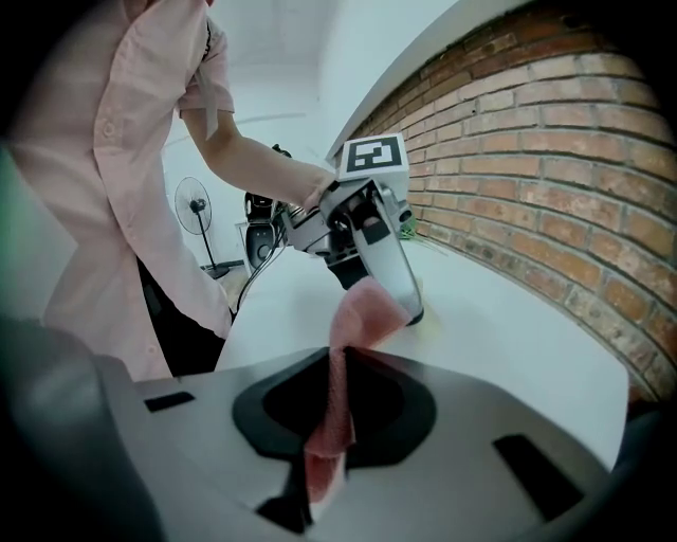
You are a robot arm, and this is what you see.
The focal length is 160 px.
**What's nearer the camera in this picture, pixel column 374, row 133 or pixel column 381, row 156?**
pixel column 381, row 156

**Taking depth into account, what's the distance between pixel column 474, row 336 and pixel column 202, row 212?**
2688 mm

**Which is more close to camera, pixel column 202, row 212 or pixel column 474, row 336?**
pixel column 474, row 336

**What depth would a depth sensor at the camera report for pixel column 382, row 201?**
133 mm

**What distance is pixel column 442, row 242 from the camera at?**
510 mm

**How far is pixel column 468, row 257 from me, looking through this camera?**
411 mm

